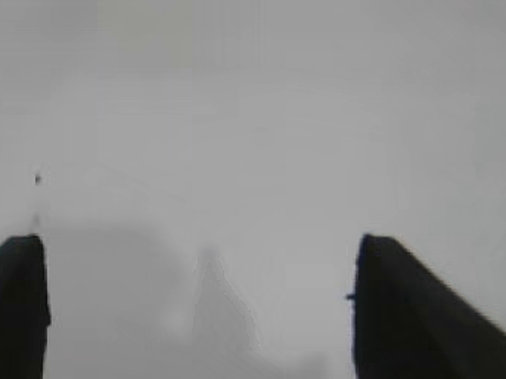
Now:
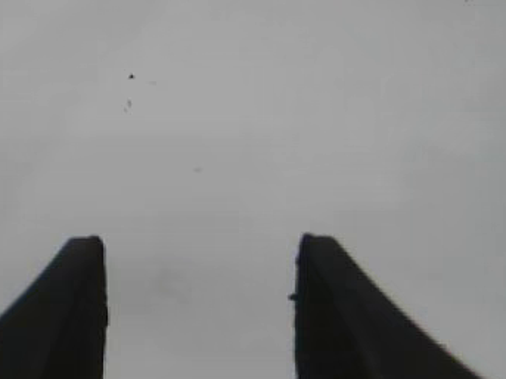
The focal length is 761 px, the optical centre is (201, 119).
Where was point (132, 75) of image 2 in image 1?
[44, 175]
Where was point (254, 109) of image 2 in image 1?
[195, 237]
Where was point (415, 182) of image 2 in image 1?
hidden
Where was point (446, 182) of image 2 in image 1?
hidden
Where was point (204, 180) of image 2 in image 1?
[132, 340]
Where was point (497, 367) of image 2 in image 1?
out of view
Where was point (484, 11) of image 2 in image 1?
[493, 93]
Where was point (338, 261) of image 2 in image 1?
on the gripper
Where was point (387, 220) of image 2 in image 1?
out of view
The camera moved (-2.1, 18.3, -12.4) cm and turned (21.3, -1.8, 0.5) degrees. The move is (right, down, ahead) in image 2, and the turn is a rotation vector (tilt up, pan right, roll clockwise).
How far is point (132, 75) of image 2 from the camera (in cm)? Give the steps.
Same point in image 1: (44, 175)
Lens distortion: small
Corrected for the turn = (44, 175) rotated by (-21.3, 1.8, -0.5) degrees = (56, 482)
Shift in y = 482 - 75 = 407 px
Pixels from centre = 482 - 119 = 363 px
Depth = (focal length × move down - pixels from centre × move ahead) / shift = (761 × 18.3 - 363 × (-12.4)) / 407 = (13926.3 - (-4501.2)) / 407 = 18427.5 / 407 = 45.3 cm
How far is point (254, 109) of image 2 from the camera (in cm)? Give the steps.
Same point in image 1: (195, 237)
Lens distortion: small
Corrected for the turn = (195, 237) rotated by (-21.3, 1.8, -0.5) degrees = (223, 560)
Shift in y = 560 - 109 = 451 px
Pixels from centre = 560 - 119 = 441 px
Depth = (focal length × move down - pixels from centre × move ahead) / shift = (761 × 18.3 - 441 × (-12.4)) / 451 = (13926.3 - (-5468.4)) / 451 = 19394.7 / 451 = 43.0 cm
